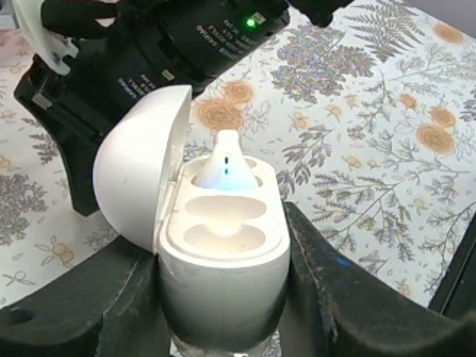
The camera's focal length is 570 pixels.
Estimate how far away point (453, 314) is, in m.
0.426
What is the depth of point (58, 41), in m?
0.306
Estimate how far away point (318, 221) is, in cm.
46.3
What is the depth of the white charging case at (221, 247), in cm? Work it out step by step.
Actual size ~ 5.1 cm
Opposite edges: (136, 104), (271, 331)
Size in pixels = sqrt((271 - 136)**2 + (331 - 104)**2) = 264 px
Distance = focal length * actual size / size in pixels = 570 * 5.1 / 264 = 11.0 cm
